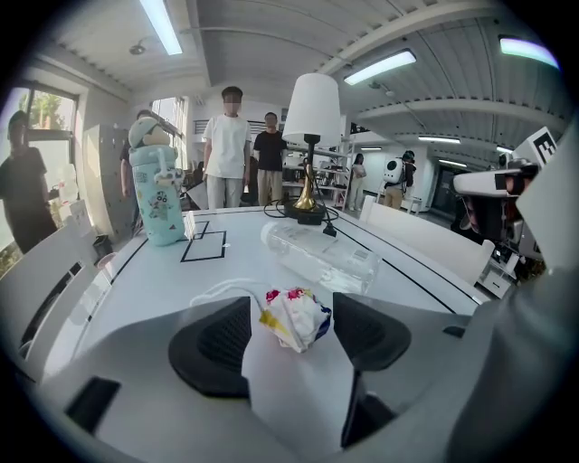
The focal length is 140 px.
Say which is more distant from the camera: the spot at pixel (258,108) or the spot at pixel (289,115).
spot at pixel (258,108)

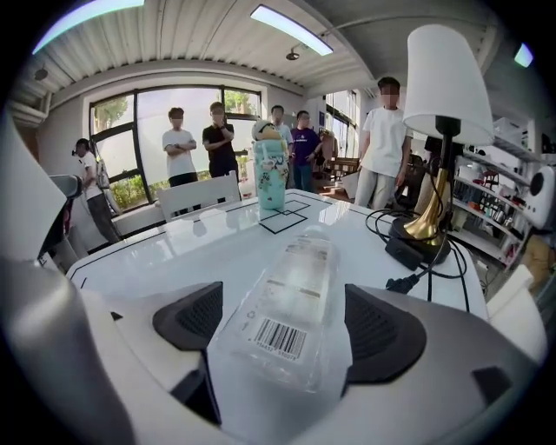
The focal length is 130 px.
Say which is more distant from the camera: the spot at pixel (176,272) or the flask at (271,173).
flask at (271,173)

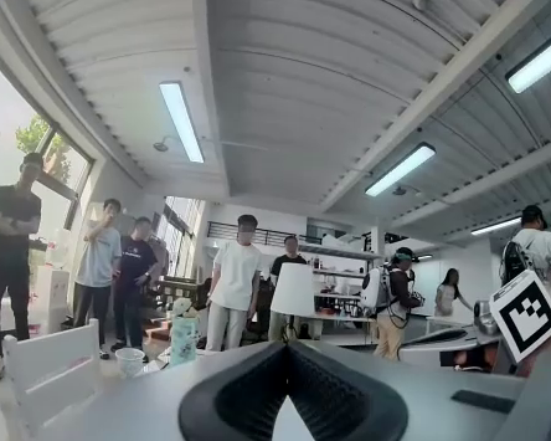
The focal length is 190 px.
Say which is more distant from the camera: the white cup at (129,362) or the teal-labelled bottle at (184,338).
white cup

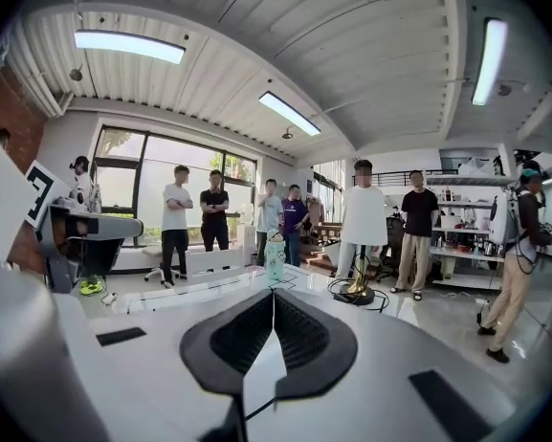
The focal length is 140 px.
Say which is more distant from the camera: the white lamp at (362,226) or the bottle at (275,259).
bottle

